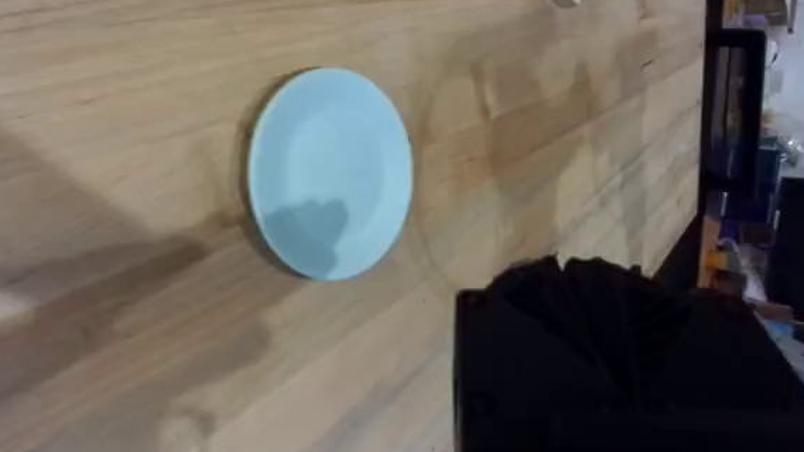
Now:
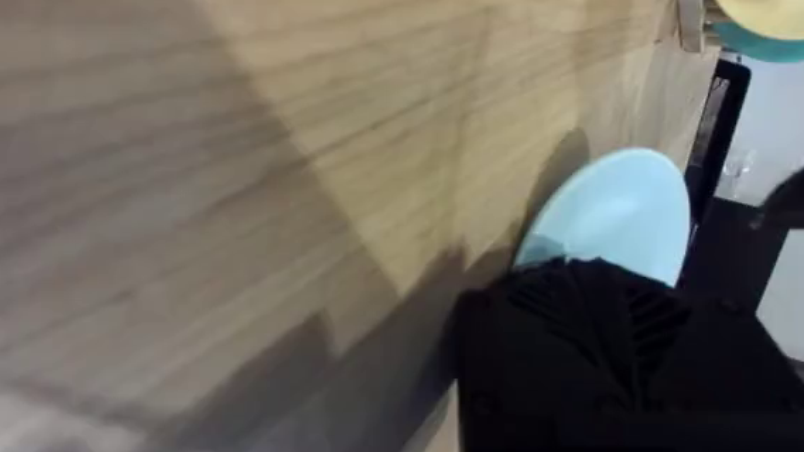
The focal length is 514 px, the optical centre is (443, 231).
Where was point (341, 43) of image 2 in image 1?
out of view
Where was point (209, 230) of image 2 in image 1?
out of view
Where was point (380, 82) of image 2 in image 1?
out of view
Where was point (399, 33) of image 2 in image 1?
out of view
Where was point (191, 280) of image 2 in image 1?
out of view
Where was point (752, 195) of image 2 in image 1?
out of view
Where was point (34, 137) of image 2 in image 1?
out of view
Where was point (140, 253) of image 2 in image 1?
out of view
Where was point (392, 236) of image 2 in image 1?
[40, 96]
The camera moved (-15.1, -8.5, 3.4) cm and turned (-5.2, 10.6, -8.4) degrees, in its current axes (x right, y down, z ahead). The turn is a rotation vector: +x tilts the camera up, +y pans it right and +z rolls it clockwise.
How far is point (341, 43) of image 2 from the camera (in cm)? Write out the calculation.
Same point in image 1: out of view, so can't triangulate
Depth by eye ≈ 8.1 cm
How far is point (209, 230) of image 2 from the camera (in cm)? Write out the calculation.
Same point in image 1: out of view, so can't triangulate
Depth by eye ≈ 7.0 cm
